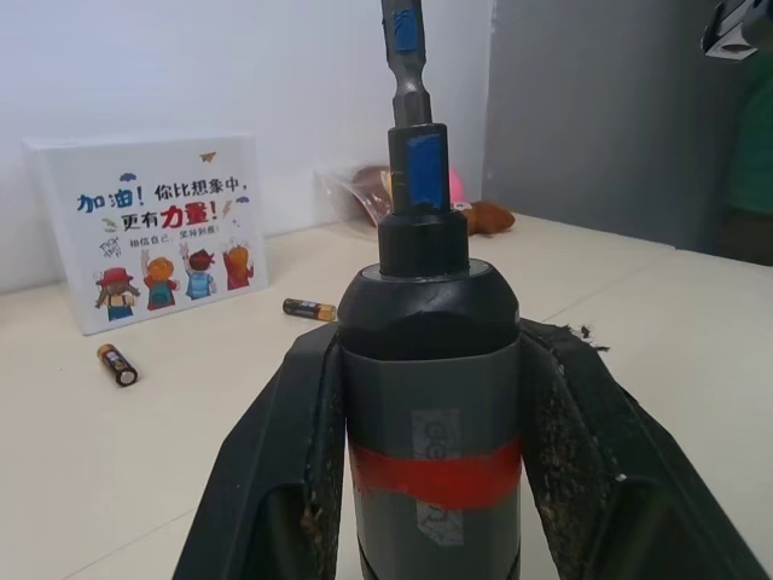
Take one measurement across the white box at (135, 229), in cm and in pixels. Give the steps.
True size ≈ 16.6 cm
Opposite edges: (56, 237), (258, 218)
Size in pixels = √((258 − 56)² + (237 − 218)²) = 203 px
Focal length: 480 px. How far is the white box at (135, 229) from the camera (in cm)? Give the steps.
Depth = focal length × true size / size in pixels = 480 × 16.6 / 203 = 39.3 cm
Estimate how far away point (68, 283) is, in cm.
37.7
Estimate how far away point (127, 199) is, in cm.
38.4
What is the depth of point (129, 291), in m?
0.408
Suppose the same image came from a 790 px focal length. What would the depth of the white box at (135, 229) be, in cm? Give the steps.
Depth = focal length × true size / size in pixels = 790 × 16.6 / 203 = 64.6 cm
